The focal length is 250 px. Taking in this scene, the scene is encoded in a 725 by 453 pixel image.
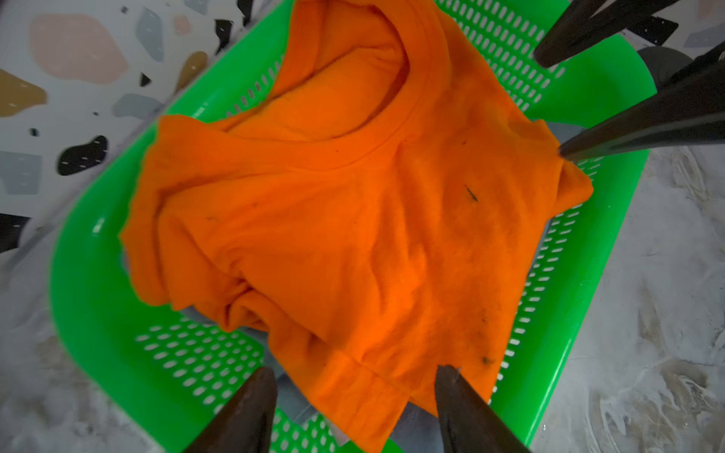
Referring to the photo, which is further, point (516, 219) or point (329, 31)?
point (329, 31)

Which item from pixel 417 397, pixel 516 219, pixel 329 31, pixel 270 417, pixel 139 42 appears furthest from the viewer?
pixel 139 42

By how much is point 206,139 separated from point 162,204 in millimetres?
40

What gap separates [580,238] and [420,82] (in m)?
0.14

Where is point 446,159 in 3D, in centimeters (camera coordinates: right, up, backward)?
(6.3, 4.9, -18.0)

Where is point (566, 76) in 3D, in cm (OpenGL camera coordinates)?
(17.4, 12.2, -21.2)

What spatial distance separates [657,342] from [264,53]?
415 millimetres

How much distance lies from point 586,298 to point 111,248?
0.889ft

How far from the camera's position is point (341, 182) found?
0.566 feet

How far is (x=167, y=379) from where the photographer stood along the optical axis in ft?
0.45

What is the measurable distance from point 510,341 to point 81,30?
1.261 ft

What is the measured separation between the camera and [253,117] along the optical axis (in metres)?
0.16

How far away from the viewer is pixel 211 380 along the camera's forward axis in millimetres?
151

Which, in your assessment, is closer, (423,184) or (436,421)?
(436,421)

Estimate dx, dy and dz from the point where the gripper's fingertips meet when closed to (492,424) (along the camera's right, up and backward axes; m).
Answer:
(0.034, 0.005, 0.031)

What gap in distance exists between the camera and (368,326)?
14.2cm

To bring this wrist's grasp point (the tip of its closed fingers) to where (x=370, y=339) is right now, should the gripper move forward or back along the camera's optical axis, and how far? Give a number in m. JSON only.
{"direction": "forward", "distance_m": 0.047}

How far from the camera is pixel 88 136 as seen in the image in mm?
239

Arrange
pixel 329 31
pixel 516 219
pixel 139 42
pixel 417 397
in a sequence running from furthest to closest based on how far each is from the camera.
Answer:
pixel 139 42
pixel 329 31
pixel 516 219
pixel 417 397

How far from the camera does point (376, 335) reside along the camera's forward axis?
0.14m

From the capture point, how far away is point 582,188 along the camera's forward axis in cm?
16.3

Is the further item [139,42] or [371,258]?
[139,42]

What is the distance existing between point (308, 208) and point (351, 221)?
0.03 m

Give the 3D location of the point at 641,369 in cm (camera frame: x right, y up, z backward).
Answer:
(26.0, -11.7, -23.2)

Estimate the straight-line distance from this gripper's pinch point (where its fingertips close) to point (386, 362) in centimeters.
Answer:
5.0

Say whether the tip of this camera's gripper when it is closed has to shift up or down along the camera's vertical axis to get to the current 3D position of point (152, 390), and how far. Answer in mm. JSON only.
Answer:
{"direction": "down", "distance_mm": 25}

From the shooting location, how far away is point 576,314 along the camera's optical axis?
0.464 feet
